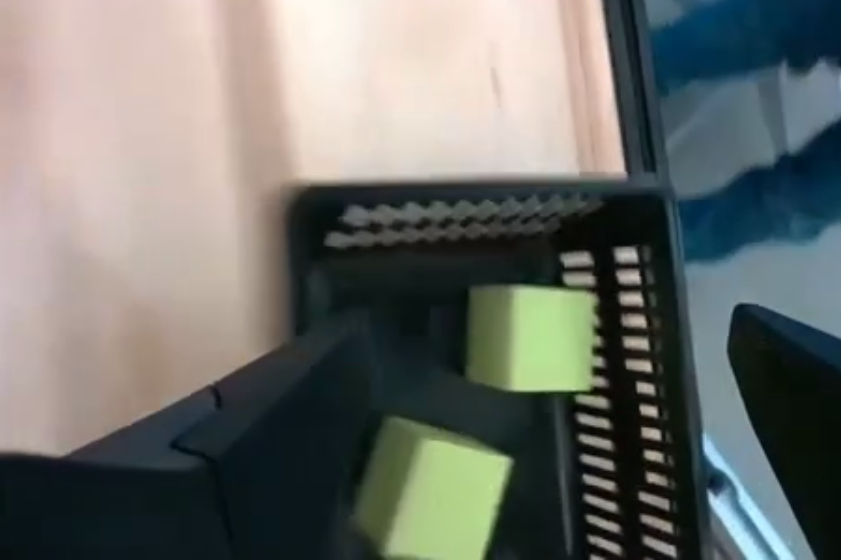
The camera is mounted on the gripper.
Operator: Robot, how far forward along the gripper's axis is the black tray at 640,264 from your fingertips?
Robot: 7 centimetres
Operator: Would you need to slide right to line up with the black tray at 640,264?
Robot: yes
